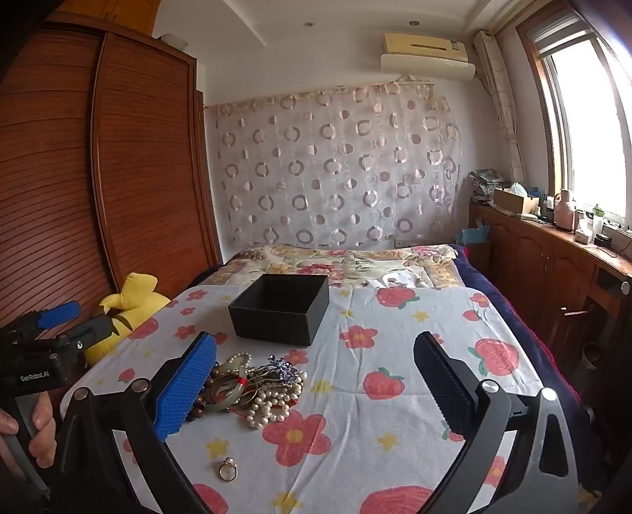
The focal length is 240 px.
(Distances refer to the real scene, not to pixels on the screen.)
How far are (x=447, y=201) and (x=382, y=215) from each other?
2.040ft

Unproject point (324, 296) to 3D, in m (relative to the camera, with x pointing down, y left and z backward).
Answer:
(0.049, -0.016, -0.403)

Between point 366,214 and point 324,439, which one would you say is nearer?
point 324,439

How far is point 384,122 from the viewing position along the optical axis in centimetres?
176.4

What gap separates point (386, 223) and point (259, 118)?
1.526 m

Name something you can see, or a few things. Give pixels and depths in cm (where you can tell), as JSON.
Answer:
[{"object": "wooden cabinet", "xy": [553, 253]}, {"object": "pale green bangle", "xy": [236, 391]}, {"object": "purple hairpin", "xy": [283, 368], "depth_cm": 26.7}]

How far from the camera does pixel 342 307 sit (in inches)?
16.74

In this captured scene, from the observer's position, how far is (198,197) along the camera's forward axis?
1270 millimetres

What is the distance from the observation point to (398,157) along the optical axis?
1.860 metres

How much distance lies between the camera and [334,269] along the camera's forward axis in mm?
1283

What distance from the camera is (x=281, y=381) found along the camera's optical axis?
252 mm

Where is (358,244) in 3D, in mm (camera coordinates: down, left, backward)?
(-206, -399, -2215)

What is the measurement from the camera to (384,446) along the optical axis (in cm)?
17.6

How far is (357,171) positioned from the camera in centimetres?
197.4

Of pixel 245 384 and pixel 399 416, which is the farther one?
pixel 245 384

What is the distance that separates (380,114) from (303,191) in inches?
39.10

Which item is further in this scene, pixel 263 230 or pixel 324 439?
pixel 263 230

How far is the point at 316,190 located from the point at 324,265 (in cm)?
99.9
